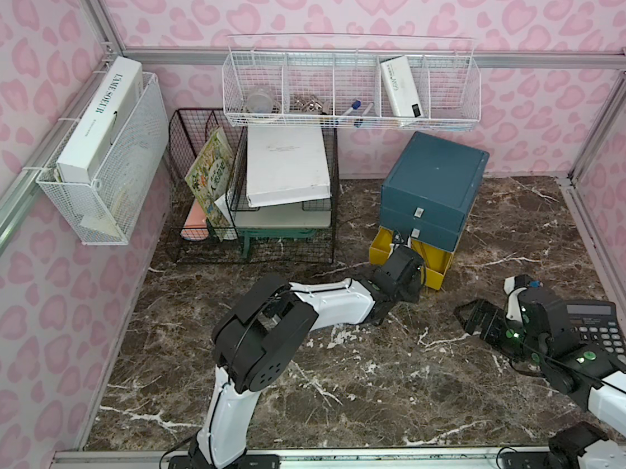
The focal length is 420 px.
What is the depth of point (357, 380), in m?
0.864
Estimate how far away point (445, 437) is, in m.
0.794
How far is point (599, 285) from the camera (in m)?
1.007
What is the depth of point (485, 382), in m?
0.857
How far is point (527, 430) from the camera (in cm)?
80.2
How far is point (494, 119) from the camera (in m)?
1.124
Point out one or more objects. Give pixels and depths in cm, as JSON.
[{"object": "colorful picture book", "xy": [211, 180], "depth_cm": 101.0}, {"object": "teal drawer cabinet", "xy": [437, 180], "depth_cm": 91.5}, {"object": "black calculator", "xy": [599, 321], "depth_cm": 91.3}, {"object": "white paper stack", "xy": [291, 166], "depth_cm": 91.1}, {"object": "black wire file rack", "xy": [246, 193], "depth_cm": 86.4}, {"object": "white small box", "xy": [405, 99], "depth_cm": 93.9}]
